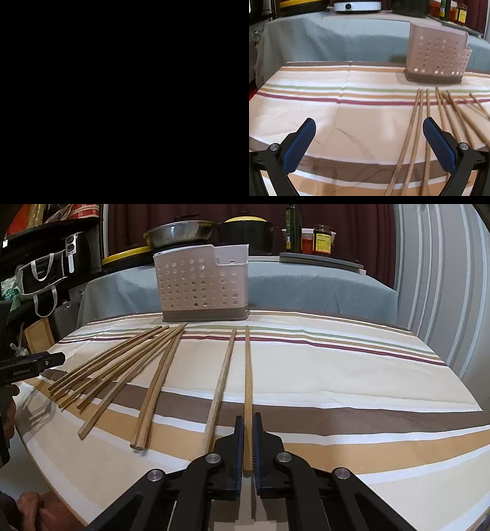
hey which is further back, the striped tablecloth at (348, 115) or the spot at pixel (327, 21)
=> spot at pixel (327, 21)
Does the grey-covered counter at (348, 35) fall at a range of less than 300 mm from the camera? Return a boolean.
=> false
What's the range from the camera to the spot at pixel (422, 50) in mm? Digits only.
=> 274
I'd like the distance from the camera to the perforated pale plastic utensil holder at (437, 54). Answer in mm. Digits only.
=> 274
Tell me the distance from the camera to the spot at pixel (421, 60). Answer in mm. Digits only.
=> 292
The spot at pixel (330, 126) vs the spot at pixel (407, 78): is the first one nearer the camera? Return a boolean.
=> true
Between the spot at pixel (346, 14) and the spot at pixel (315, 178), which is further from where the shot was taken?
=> spot at pixel (346, 14)
